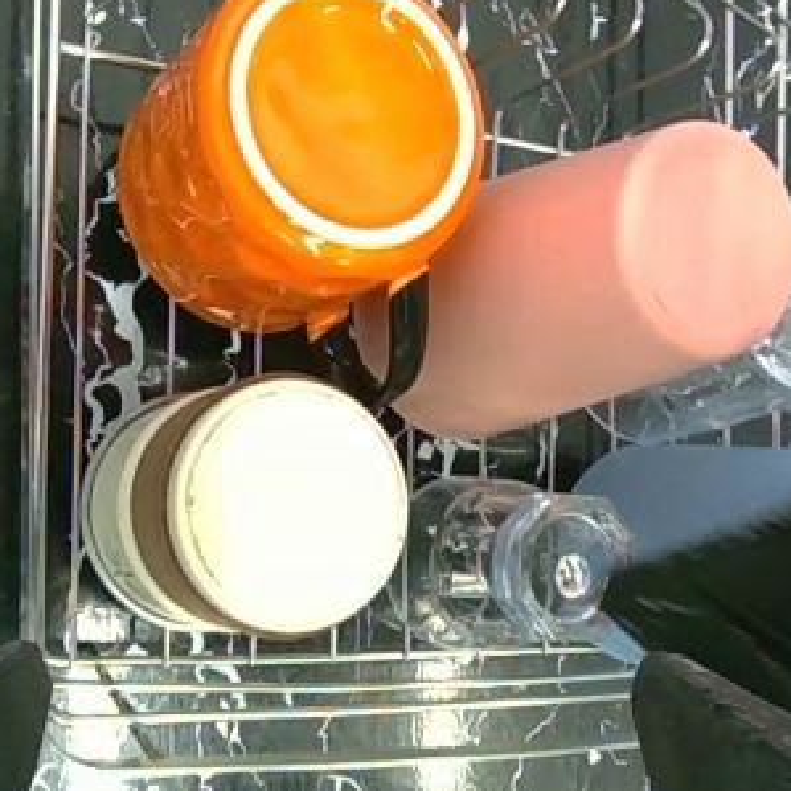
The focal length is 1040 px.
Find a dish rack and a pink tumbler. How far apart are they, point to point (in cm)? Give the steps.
Dish rack: at (609, 17), depth ≈ 44.1 cm
Pink tumbler: at (604, 271), depth ≈ 25.7 cm
Offset in the image plane ≈ 16.6 cm
Depth offset = 44.1 − 25.7 = 18.4 cm
Total distance = √(offset in the image plane² + depth offset²) = √(16.6² + 18.4²) = 24.8 cm
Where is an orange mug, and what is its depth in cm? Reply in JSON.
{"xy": [300, 165], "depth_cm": 26.0}
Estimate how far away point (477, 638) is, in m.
0.38
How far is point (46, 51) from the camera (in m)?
0.34
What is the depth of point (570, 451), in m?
0.43
